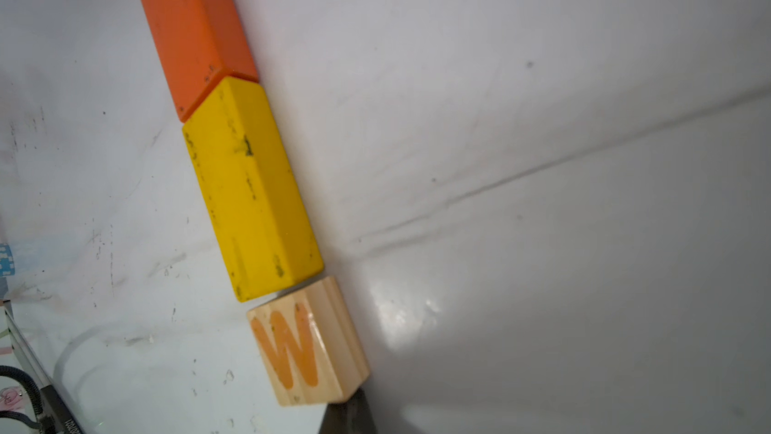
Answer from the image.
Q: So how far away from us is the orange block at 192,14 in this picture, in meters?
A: 0.085 m
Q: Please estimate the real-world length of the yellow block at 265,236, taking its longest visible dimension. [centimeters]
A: 5.5 cm
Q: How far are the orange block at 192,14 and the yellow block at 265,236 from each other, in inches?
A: 2.4 in
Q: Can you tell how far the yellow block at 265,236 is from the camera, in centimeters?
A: 8.3 cm
